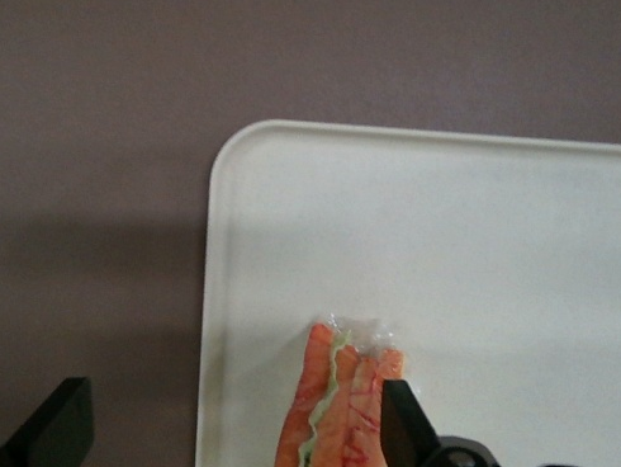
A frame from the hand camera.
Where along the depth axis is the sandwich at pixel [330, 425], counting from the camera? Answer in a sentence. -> The sandwich at pixel [330, 425] has a depth from the camera of 21.1 centimeters.
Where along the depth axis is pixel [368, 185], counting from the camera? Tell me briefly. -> The depth of pixel [368, 185] is 26.4 centimeters.
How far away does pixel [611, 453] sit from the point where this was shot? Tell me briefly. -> Judging by eye, pixel [611, 453] is 28.9 centimeters from the camera.
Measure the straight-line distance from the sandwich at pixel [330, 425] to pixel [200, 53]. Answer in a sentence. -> distance from the sandwich at pixel [330, 425] to pixel [200, 53] is roughly 19.3 centimeters
